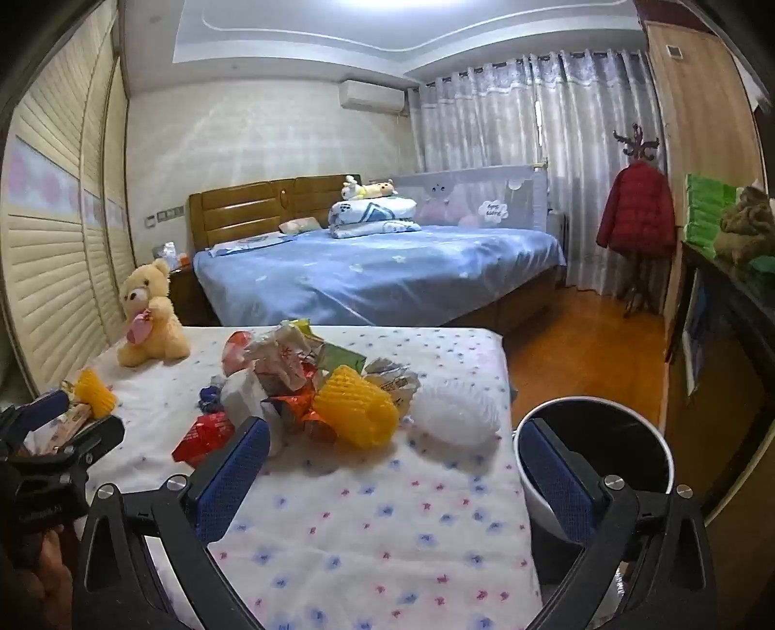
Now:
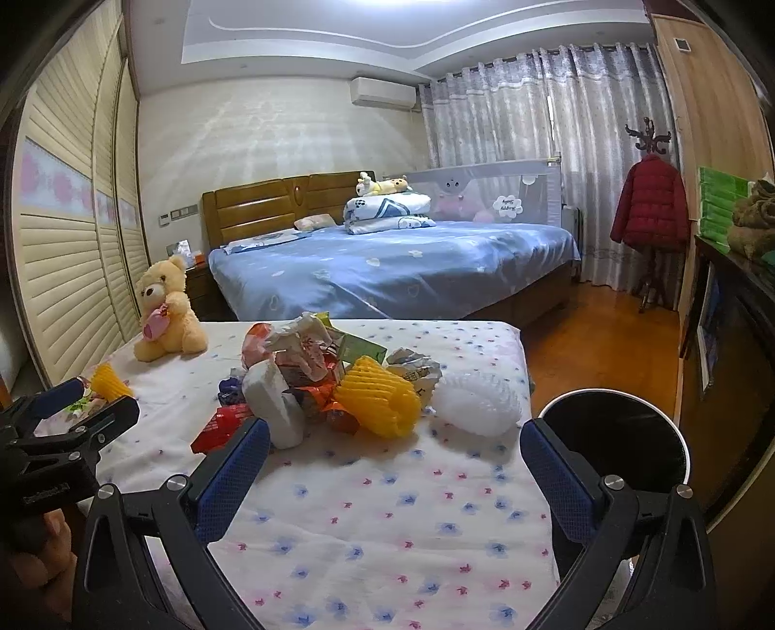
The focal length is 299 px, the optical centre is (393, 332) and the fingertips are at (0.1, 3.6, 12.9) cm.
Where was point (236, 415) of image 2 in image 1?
[215, 424]
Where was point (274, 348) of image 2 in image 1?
[253, 356]
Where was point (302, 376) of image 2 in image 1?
[281, 385]
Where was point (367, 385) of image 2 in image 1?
[344, 395]
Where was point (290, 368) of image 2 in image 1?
[269, 376]
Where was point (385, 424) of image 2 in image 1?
[362, 435]
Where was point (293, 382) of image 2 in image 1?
[272, 390]
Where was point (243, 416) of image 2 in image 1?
[222, 425]
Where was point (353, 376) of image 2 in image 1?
[331, 386]
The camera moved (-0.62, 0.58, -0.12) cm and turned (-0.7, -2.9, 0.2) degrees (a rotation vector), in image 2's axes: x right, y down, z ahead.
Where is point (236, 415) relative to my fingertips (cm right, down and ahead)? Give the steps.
In image 1: (215, 424)
Lens distortion: too large to triangulate
Depth by eye ~ 23.4 cm
Right of the camera ~ -14.1 cm
Down from the camera ~ 7.4 cm
From the fingertips = (right, down, depth) - fingertips = (-14.1, 7.4, 23.4) - (0.1, 3.6, 12.9) = (-14.2, 3.8, 10.5) cm
Between the fingers? no
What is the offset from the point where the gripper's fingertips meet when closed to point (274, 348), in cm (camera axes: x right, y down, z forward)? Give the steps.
In image 1: (253, 356)
Lens distortion: small
Corrected for the turn = (253, 356) rotated by (0.7, 2.9, -0.2) degrees = (271, 352)
Disparity in y = 352 - 348 = 4 px, too small to triangulate
Depth by eye ~ 27.6 cm
Right of the camera ~ -11.6 cm
Down from the camera ~ 1.5 cm
From the fingertips = (right, down, depth) - fingertips = (-11.6, 1.5, 27.6) - (0.1, 3.6, 12.9) = (-11.7, -2.1, 14.7) cm
Between the fingers? no
